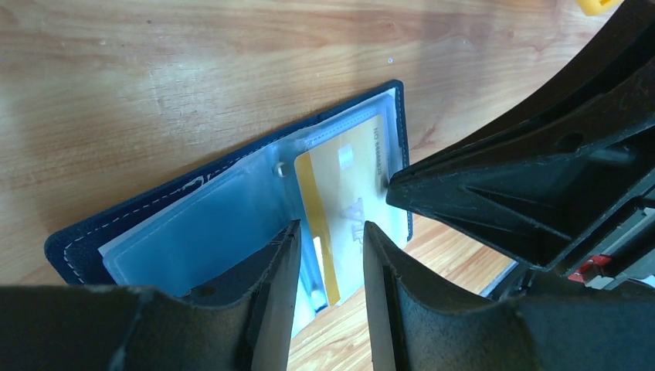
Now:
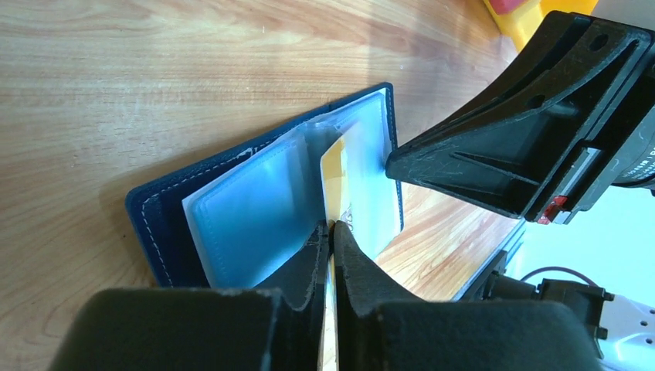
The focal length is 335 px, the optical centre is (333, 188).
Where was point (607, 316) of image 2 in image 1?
out of view
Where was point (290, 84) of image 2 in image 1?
[209, 123]
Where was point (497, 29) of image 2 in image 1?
out of view
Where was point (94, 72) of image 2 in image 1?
out of view
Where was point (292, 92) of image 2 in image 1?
[215, 132]
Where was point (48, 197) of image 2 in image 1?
out of view
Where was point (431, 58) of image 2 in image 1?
[440, 38]
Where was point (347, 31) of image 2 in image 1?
[295, 35]
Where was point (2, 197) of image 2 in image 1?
out of view
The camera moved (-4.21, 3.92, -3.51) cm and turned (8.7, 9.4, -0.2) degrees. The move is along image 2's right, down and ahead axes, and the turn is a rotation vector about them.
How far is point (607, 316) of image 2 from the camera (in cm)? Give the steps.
In image 1: out of view, so can't triangulate
Depth by eye ≈ 38.4 cm
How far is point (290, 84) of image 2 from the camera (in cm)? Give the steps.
In image 1: (209, 123)
Lens distortion: small
Corrected for the turn = (209, 123) rotated by (-8.7, -9.4, 0.2) degrees = (145, 171)
Parallax in x = 145 - 290 = -145 px
Pixels from centre = 145 - 333 = -188 px
Depth = (focal length × move right - pixels from centre × move ahead) / parallax = (335 × (-4.21) - (-188) × (-3.51)) / (-145) = (-1410.35 - 659.88) / (-145) = -2070.23 / (-145) = 14.3 cm
